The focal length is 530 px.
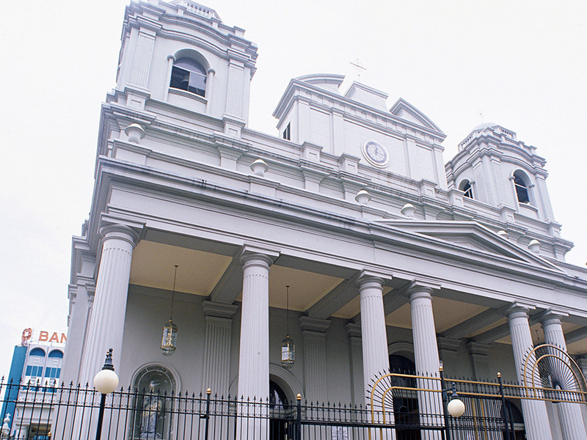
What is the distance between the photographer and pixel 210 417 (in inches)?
591

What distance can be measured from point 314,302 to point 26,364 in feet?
164

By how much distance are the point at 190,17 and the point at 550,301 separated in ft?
54.5

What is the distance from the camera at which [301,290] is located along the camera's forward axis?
55.8 feet

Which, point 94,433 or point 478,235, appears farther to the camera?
point 478,235

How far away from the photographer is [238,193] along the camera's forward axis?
13485 mm

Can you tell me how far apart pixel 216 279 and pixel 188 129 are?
527 cm

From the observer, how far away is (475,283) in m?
16.2

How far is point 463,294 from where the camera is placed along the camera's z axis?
16039 millimetres

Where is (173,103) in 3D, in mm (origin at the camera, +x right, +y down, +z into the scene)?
(-4218, -4137, 19190)

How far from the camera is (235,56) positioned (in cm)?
2075

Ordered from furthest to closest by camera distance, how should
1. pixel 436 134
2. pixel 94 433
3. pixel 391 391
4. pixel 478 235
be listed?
pixel 436 134
pixel 478 235
pixel 391 391
pixel 94 433

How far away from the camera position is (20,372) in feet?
185

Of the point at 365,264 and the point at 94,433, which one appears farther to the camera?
the point at 365,264

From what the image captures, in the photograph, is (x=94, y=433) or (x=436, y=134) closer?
(x=94, y=433)

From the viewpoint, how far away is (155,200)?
13.0m

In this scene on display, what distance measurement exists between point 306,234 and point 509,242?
7569mm

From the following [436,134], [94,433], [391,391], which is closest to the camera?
[94,433]

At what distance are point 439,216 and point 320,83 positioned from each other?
7.65 meters

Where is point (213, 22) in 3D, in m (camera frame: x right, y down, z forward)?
(-3.08, -7.71, 21.07)

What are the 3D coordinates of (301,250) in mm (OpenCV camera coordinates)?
(229, 795, 13960)

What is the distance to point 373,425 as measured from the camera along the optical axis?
362 inches

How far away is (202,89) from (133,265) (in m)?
7.81
